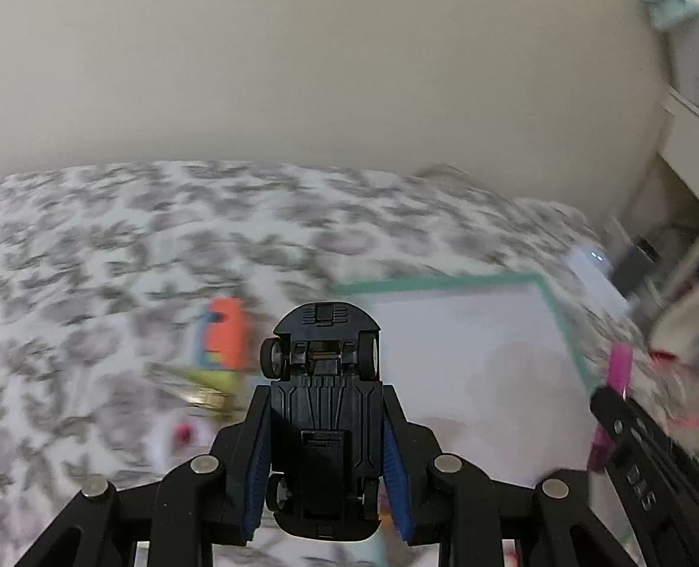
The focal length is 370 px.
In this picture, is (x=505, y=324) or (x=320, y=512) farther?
(x=505, y=324)

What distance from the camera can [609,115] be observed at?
431mm

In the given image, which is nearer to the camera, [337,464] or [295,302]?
[337,464]

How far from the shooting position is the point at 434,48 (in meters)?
0.41

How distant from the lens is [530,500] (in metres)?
0.07

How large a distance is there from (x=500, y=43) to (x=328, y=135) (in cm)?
28.9

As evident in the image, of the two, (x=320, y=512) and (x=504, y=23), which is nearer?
(x=320, y=512)

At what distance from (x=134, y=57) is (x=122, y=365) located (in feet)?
1.47

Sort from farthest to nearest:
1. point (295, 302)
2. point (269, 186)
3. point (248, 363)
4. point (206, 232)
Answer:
point (269, 186) → point (206, 232) → point (295, 302) → point (248, 363)

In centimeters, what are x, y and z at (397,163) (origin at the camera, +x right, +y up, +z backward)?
(7.5, 18.4, -53.7)

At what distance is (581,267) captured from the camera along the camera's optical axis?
16.34 inches

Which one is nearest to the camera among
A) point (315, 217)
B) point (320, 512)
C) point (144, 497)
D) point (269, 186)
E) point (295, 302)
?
point (144, 497)

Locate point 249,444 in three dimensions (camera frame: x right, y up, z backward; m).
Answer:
(-0.024, -0.040, -0.081)

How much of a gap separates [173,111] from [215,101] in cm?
7.2

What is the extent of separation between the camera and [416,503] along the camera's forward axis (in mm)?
67

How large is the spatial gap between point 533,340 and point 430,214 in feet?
0.68

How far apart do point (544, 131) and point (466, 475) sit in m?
0.56

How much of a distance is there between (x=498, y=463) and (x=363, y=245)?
0.27m

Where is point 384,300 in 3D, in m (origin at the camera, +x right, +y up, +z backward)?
(0.033, -0.016, -0.353)

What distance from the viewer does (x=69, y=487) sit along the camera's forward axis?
198 mm

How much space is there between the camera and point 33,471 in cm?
19.5

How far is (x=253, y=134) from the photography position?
50.2 centimetres

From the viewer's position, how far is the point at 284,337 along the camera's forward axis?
4.65 inches
